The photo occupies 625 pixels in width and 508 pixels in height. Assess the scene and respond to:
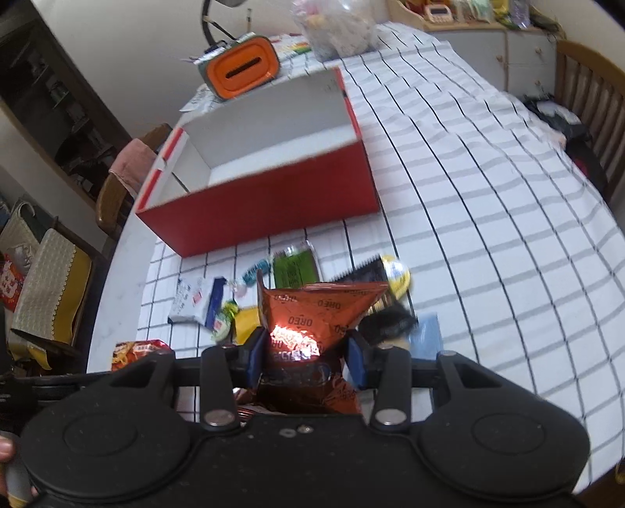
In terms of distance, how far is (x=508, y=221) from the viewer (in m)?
0.260

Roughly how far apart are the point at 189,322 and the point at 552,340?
0.397 metres

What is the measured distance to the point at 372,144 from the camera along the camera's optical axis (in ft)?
1.294

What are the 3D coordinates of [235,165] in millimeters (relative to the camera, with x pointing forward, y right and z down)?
(481, -126, -177)

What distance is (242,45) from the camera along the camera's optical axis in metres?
0.554

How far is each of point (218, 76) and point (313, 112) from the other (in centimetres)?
36.4

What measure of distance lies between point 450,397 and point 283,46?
105.4 centimetres

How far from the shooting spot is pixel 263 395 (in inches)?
4.73

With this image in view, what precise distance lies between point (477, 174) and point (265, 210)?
10.37 inches

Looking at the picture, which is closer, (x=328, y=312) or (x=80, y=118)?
(x=328, y=312)

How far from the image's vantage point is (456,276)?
0.255 m

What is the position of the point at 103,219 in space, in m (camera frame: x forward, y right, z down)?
(0.609, -0.523, -0.118)

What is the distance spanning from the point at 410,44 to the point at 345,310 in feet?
2.636

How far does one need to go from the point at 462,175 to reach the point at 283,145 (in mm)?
292

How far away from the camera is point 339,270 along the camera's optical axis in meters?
0.304

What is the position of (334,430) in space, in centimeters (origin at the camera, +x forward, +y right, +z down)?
(5.4, 0.6, 3.4)

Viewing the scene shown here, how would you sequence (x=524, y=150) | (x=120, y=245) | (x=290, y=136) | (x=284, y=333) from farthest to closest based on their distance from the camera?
(x=120, y=245), (x=290, y=136), (x=524, y=150), (x=284, y=333)

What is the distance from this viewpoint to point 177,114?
106.7cm

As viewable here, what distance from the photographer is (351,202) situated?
308 mm

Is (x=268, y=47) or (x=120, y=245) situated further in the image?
(x=268, y=47)

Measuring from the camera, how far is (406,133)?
383 mm

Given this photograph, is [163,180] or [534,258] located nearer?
[534,258]

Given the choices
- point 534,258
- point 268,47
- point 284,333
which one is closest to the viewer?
point 284,333
